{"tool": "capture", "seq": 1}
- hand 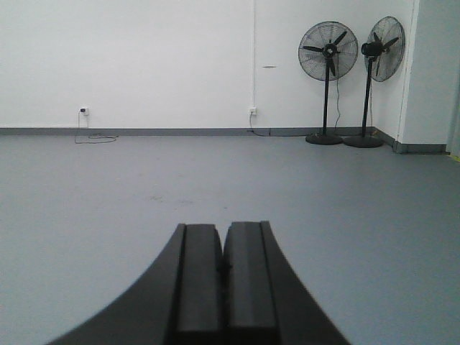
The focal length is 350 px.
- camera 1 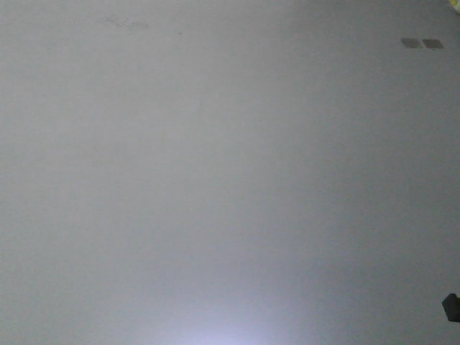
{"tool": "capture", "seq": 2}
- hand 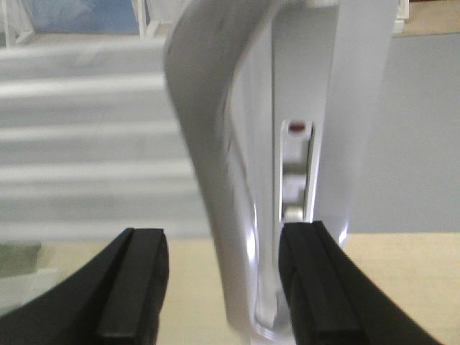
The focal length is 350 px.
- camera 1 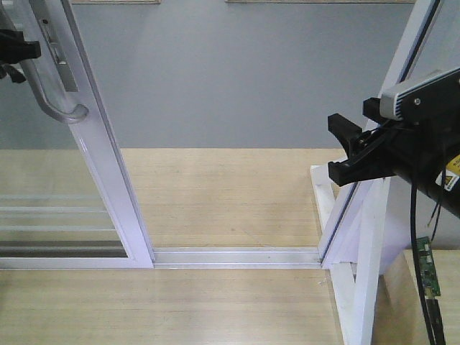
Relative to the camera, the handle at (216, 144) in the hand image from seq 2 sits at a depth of 0.1 m.
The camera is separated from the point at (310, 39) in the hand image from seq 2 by 0.1 m.
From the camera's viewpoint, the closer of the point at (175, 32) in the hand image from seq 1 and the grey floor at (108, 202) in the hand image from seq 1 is the grey floor at (108, 202) in the hand image from seq 1.
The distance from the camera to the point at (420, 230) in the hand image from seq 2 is 1.2 m.
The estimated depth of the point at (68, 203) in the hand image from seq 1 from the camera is 2.5 m.
